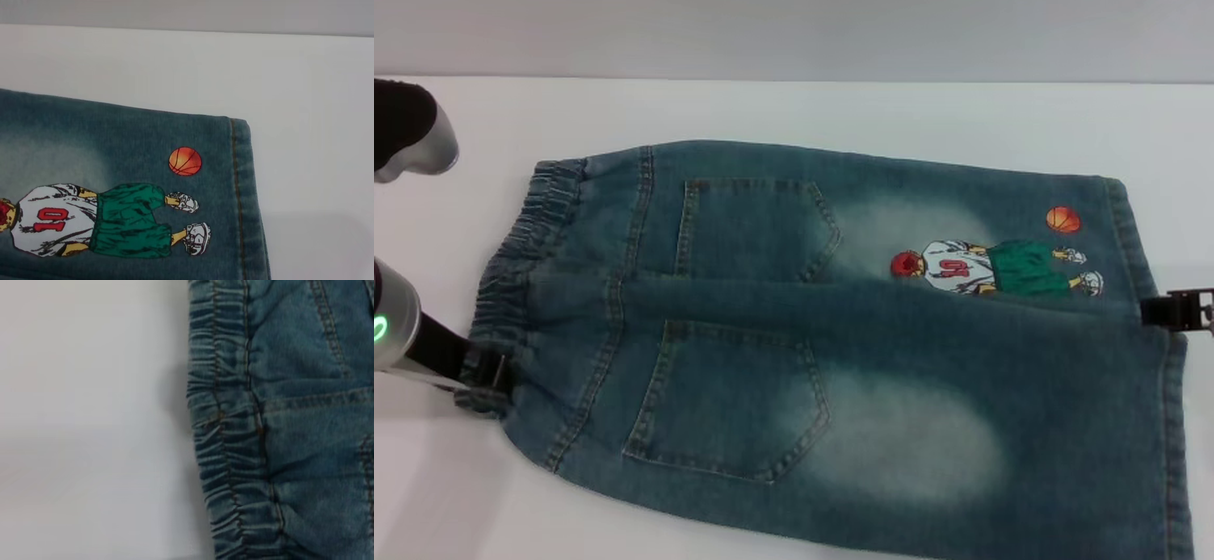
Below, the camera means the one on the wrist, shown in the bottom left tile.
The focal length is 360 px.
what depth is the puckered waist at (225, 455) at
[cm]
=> About 23.8 cm.
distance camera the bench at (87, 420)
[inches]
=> Depth: 10.3 in.
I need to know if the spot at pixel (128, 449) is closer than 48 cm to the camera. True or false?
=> True.
